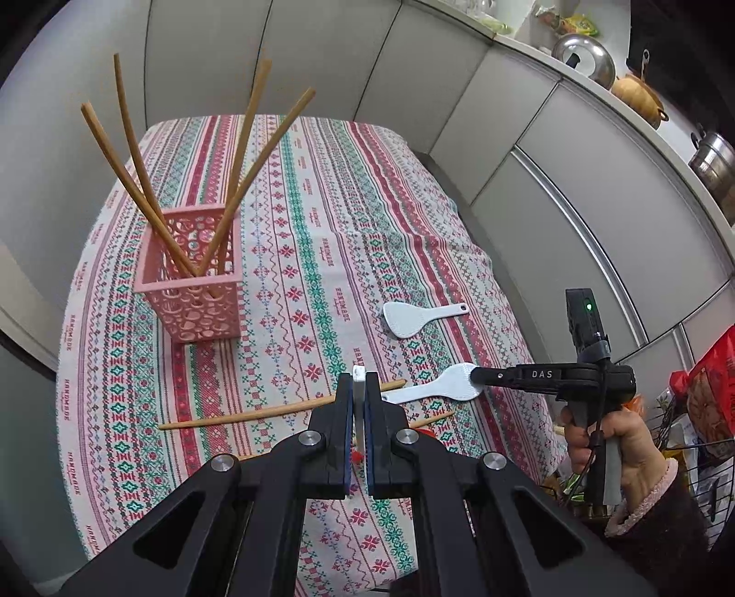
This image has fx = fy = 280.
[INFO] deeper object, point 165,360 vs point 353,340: point 353,340
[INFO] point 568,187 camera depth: 23 inches
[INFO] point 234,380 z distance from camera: 9 inches
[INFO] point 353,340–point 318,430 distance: 8 inches
